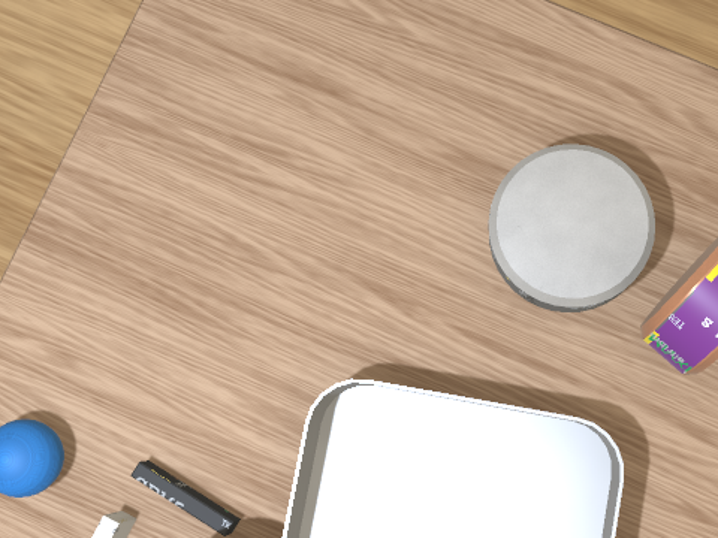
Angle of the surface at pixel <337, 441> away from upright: 90°
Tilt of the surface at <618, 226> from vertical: 90°
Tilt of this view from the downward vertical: 11°
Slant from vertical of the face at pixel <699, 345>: 40°
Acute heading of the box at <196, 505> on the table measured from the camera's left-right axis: 32°
